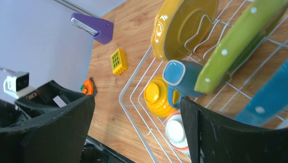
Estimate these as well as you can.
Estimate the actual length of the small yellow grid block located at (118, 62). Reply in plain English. From one end to the other, the small yellow grid block located at (118, 62) is roughly 0.111 m.
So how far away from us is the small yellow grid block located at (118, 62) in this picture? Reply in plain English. In camera coordinates, the small yellow grid block located at (118, 62) has a depth of 0.619 m.
